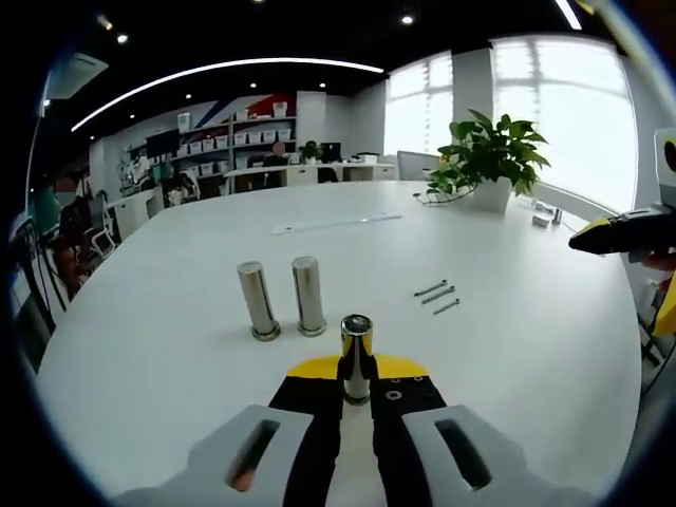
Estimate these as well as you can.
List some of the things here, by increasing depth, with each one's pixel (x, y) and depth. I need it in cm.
- green potted plant: [489, 161], 56.5 cm
- gray office chair: [411, 166], 159.9 cm
- white desk: [294, 174], 268.9 cm
- green potted plant: [311, 151], 312.3 cm
- white storage bin: [184, 119], 326.9 cm
- white storage bin: [206, 169], 398.9 cm
- white storage bin: [280, 109], 419.3 cm
- white storage bin: [255, 137], 422.9 cm
- white storage bin: [284, 134], 450.5 cm

